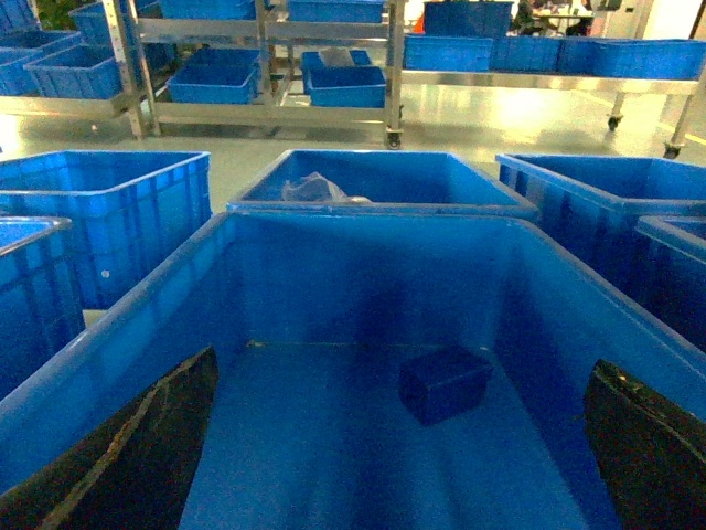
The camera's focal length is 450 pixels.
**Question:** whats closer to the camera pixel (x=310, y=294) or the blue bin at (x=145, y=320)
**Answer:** The blue bin at (x=145, y=320).

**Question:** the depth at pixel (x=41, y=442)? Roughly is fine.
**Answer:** 186 millimetres.

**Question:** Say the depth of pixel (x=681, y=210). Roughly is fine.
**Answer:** 488 millimetres.

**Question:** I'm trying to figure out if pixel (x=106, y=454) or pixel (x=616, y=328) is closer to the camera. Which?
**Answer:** Pixel (x=106, y=454).

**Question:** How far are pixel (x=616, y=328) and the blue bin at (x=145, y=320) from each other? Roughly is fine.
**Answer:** 296 millimetres.

